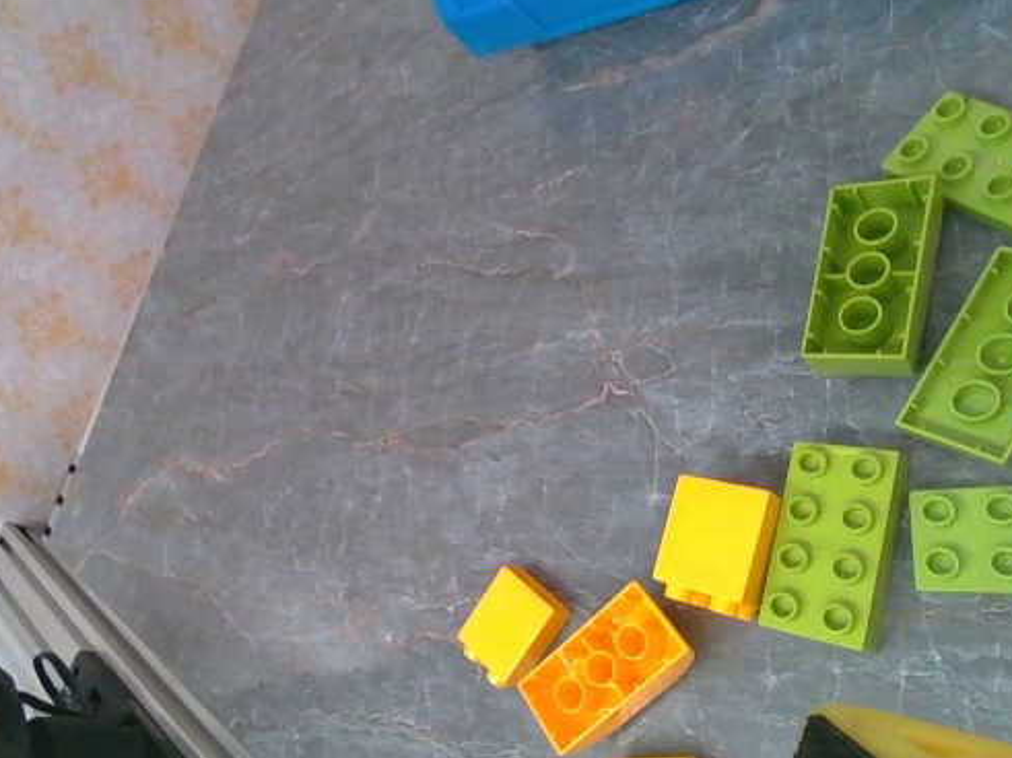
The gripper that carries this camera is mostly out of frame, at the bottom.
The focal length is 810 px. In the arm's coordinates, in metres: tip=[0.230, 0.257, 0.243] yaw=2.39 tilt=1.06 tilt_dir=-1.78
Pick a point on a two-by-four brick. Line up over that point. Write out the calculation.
Two-by-four brick: at (866, 274)
Where the gripper would land: (884, 754)
Error right in the image ≈ 0.031 m, after correcting for the viewing angle (in raw pixels, the point is left of the landing spot)
Error up in the image ≈ 0.155 m
Image right, in the arm's axes = (cos(yaw), sin(yaw)) = (cos(2.39), sin(2.39)) = (-0.731, 0.683)
Image up, in the arm's axes = (-sin(yaw), cos(yaw)) = (-0.683, -0.731)
Move = error right × image right + error up × image up = 0.031 × (-0.731, 0.683) + 0.155 × (-0.683, -0.731) = (-0.129, -0.092) m
Goal = tip + move = (0.230, 0.257) + (-0.129, -0.092) = (0.101, 0.165) m
Length of the move = √((-0.129)² + (-0.092)²) = 0.158 m
Lined up before the move (within 0.02 m)? 0.158 ≥ 0.02, so no
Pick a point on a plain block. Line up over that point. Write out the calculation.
Plain block: at (512, 625)
Where the gripper would land: (884, 754)
Error right in the image ≈ -0.123 m
Error up in the image ≈ 0.052 m
Image right, in the arm's axes = (cos(yaw), sin(yaw)) = (cos(2.39), sin(2.39)) = (-0.731, 0.683)
Image up, in the arm's axes = (-sin(yaw), cos(yaw)) = (-0.683, -0.731)
Move = error right × image right + error up × image up = -0.123 × (-0.731, 0.683) + 0.052 × (-0.683, -0.731) = (0.054, -0.122) m
Goal = tip + move = (0.230, 0.257) + (0.054, -0.122) = (0.284, 0.135) m
Length of the move = √(0.054² + (-0.122)²) = 0.133 m
Lined up before the move (within 0.02 m)? 0.133 ≥ 0.02, so no
